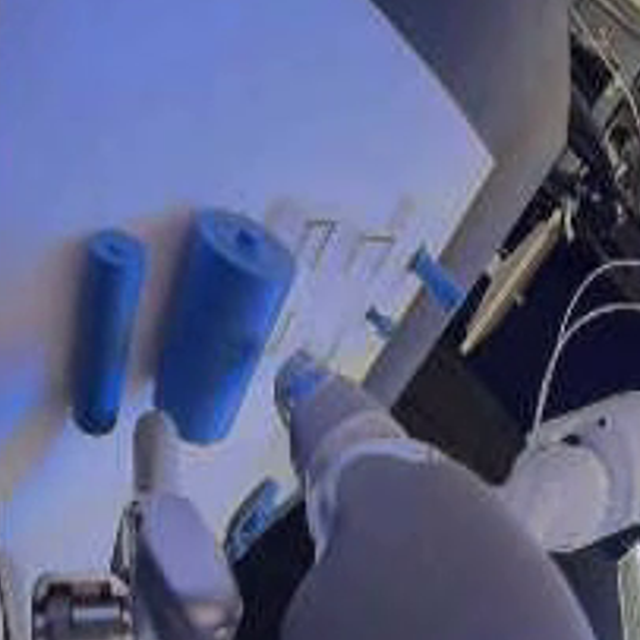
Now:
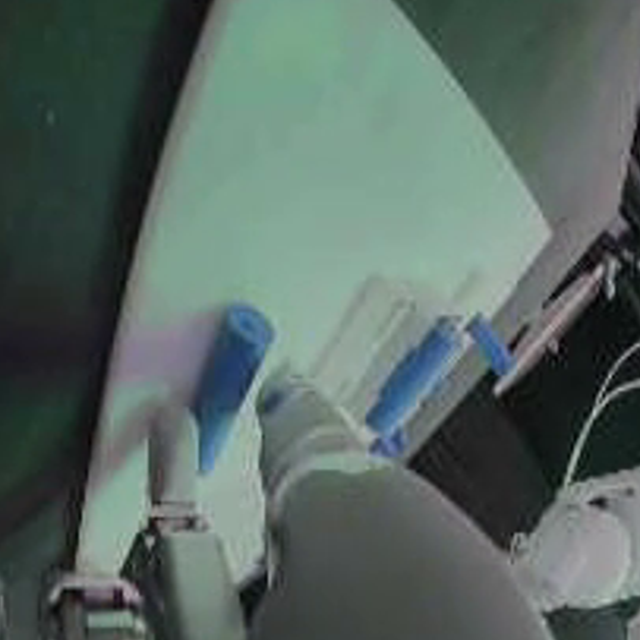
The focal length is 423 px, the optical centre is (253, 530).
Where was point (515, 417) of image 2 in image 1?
[483, 371]
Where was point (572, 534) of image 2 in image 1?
[546, 476]
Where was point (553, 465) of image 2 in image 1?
[523, 409]
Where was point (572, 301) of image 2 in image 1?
[531, 249]
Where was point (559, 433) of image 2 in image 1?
[526, 376]
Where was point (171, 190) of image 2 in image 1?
out of view
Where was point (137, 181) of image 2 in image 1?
out of view
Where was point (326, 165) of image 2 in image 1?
[191, 70]
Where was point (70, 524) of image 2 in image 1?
out of view
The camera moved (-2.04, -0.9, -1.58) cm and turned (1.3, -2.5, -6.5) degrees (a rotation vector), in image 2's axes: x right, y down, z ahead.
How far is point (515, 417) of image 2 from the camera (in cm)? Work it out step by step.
Match in image 1: (483, 371)
Lens distortion: too large to triangulate
Depth by eye ≈ 259.3 cm
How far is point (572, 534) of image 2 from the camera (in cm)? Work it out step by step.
Match in image 1: (546, 476)
Lens distortion: too large to triangulate
Depth by eye ≈ 34.5 cm
